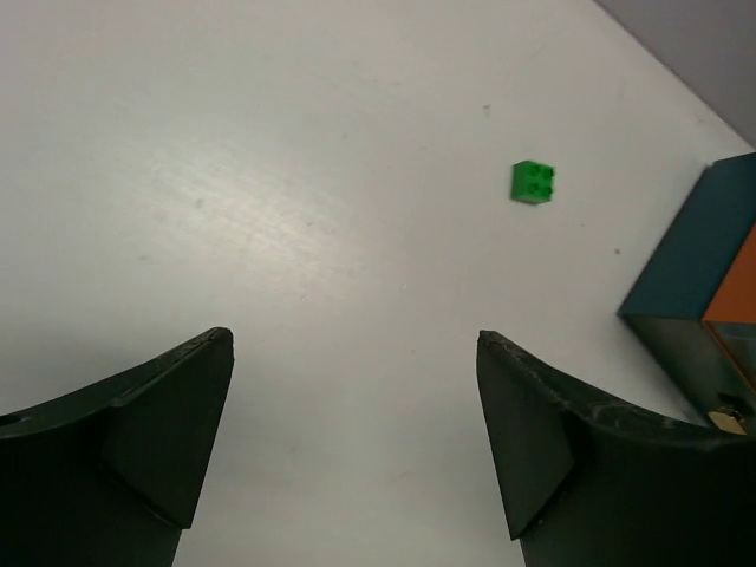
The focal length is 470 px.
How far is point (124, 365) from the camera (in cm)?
30.1
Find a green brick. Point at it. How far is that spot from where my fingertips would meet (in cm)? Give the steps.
Where the fingertips would meet: pixel (352, 340), depth ≈ 14.9 cm
Green brick: pixel (532, 176), depth ≈ 40.8 cm
Ahead = object depth - fingertip depth = 40.8 - 14.9 = 25.9 cm
Right of the fingertips ≈ 14.9 cm
Down from the fingertips ≈ -11.5 cm
Total distance = √(ahead² + right² + down²) = √(25.9² + 14.9² + (-11.5)²) = 32.0 cm
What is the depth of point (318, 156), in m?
0.351
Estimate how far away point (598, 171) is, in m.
0.465
